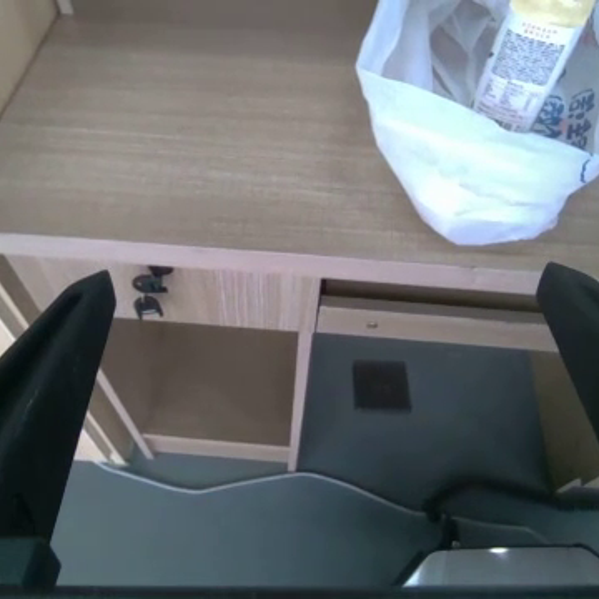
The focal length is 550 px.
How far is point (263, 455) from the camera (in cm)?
104.0
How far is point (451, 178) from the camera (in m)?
0.418
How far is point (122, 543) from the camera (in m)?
1.005
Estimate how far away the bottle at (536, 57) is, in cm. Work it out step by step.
Actual size ≈ 5.9 cm
Edge pixels: (496, 38), (562, 70)
Apparent size = √((562 − 496)² + (70 − 38)²) = 73 px
Distance = focal length × actual size ÷ apparent size = 550 × 5.9 ÷ 73 = 44.5 cm
